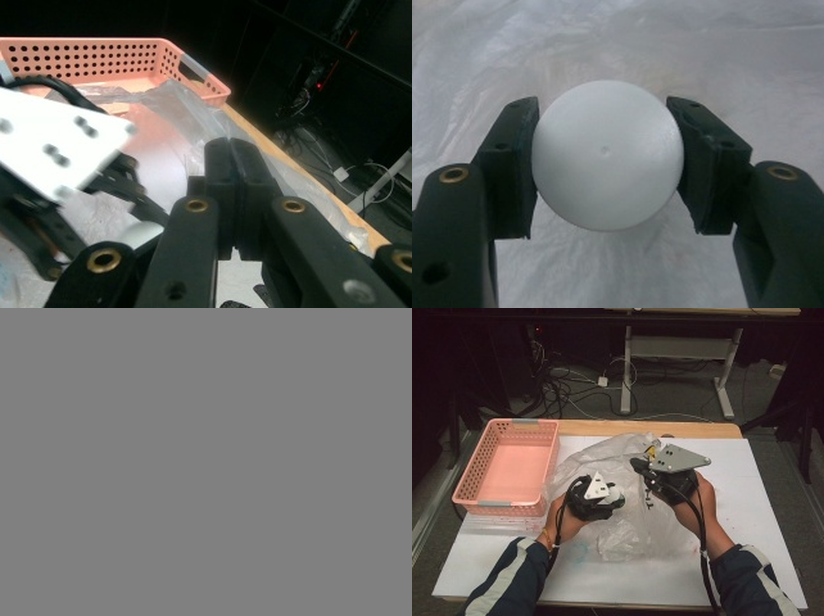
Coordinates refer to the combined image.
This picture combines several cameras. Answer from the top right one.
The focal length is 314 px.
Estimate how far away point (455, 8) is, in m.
0.307
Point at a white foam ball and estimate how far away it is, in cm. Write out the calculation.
Position in the image: (607, 155)
Opposite edges: (532, 155), (682, 155)
Apparent span = 682 - 532 = 150 px
True span: about 4.3 cm
Depth = focal length * true span / apparent span = 314 * 4.3 / 150 = 9.0 cm
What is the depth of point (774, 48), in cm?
20.4
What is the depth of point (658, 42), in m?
0.231
